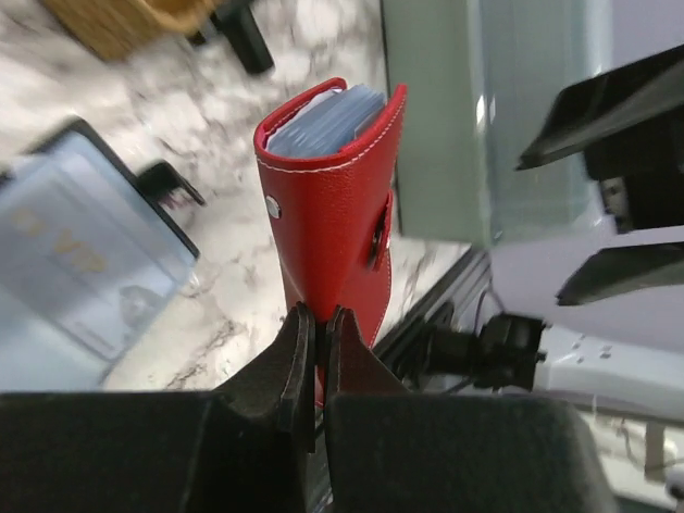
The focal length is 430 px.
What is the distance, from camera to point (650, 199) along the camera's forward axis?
25.5cm

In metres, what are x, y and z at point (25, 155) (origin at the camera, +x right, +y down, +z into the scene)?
(-0.150, -0.048, 0.202)

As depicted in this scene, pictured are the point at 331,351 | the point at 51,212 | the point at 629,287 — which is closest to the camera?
the point at 331,351

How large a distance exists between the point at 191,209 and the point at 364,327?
16.2 centimetres

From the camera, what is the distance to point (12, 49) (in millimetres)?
198

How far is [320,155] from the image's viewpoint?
0.113 m

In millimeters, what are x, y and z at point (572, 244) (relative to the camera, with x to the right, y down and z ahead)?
(401, -22, 734)

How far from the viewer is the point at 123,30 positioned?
0.202 meters

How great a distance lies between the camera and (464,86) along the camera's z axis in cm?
42.8

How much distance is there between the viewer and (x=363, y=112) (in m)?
0.129

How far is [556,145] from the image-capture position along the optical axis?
20.1cm

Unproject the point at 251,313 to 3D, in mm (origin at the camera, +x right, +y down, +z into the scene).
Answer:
(-68, 43, 322)

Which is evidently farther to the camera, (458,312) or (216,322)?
(458,312)

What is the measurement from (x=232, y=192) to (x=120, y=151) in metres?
0.082

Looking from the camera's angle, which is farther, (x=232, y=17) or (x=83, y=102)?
(x=232, y=17)

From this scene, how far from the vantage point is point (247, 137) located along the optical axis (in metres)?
0.318

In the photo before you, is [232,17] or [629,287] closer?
[629,287]

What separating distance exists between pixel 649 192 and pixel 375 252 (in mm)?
201

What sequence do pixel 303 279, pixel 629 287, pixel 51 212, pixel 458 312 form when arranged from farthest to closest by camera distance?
1. pixel 458 312
2. pixel 629 287
3. pixel 51 212
4. pixel 303 279

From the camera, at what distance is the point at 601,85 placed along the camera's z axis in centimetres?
22.8

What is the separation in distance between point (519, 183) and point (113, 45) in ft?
1.204

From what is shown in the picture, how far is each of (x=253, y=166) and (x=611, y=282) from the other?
0.247 m

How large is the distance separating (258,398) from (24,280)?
17.4cm
